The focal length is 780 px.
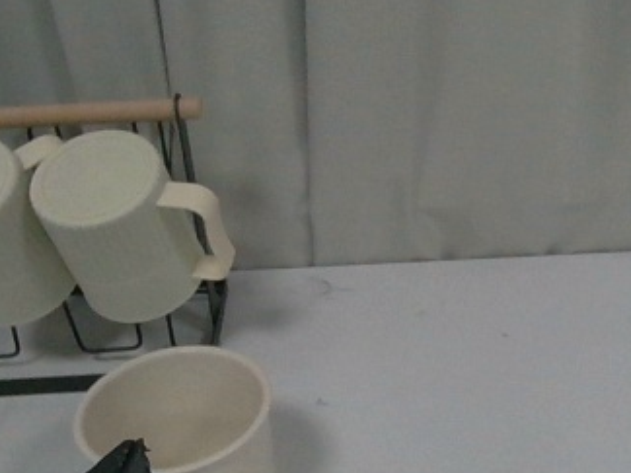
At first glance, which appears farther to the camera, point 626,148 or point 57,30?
point 626,148

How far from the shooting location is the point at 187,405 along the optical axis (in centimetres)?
43.6

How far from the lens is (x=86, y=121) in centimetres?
50.7

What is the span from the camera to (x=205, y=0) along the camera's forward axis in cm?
51.6

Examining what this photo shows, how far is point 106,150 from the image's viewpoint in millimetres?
461

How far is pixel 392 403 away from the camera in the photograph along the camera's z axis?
0.495 m

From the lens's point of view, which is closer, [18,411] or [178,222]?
[178,222]

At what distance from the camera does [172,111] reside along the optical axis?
1.643 feet

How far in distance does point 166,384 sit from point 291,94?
0.768ft

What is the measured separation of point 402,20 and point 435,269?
212 millimetres

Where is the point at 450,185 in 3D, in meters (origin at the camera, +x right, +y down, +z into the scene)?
(0.106, -0.039, 0.602)

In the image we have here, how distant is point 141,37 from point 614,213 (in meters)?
0.386

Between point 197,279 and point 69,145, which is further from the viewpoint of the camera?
point 197,279

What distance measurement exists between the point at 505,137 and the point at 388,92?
0.318 ft

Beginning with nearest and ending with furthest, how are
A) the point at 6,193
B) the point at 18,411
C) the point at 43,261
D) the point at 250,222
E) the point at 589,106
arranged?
the point at 6,193 → the point at 43,261 → the point at 18,411 → the point at 589,106 → the point at 250,222

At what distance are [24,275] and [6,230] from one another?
1.46 inches

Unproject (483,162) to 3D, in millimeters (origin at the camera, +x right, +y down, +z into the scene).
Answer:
(129, -57, 589)

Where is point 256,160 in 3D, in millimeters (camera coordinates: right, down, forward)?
(-44, -56, 588)

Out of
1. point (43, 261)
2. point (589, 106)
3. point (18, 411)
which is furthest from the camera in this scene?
point (589, 106)

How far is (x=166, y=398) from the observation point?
428 mm

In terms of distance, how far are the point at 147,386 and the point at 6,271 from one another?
0.118 m

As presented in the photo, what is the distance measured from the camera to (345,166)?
0.589 metres

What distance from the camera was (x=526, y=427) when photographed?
1.535ft
